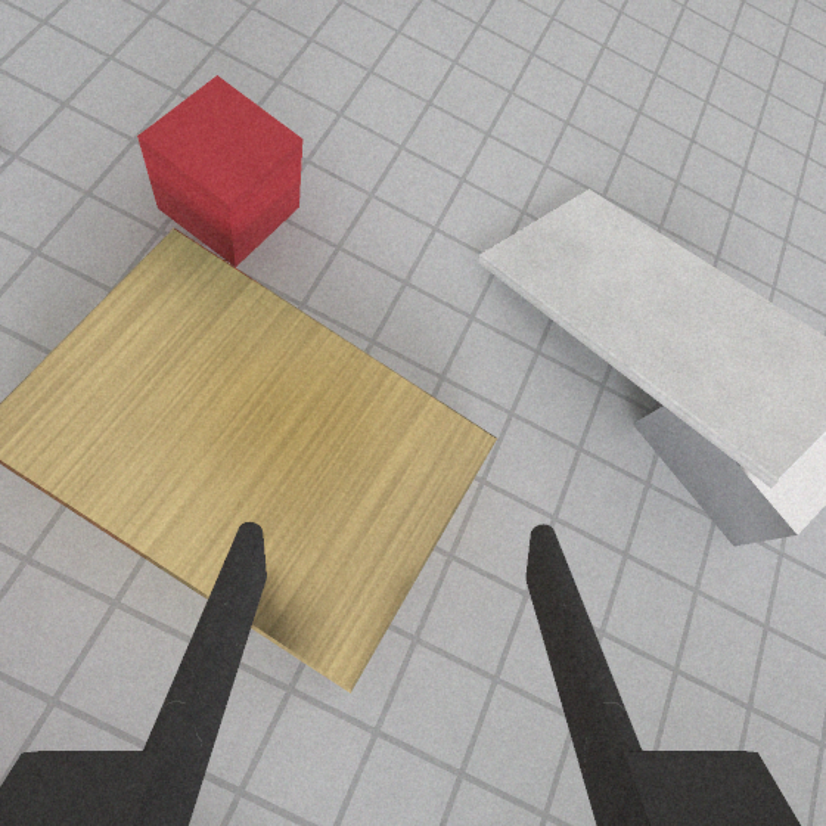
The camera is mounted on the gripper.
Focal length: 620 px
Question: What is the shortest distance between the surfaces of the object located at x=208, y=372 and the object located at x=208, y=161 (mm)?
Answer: 12 mm

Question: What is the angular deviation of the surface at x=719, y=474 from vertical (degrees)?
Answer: 0°

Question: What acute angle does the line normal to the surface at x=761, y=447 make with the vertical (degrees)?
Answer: 19°

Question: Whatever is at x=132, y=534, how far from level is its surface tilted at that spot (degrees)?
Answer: 1°

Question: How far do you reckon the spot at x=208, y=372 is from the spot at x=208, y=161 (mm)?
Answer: 63 mm

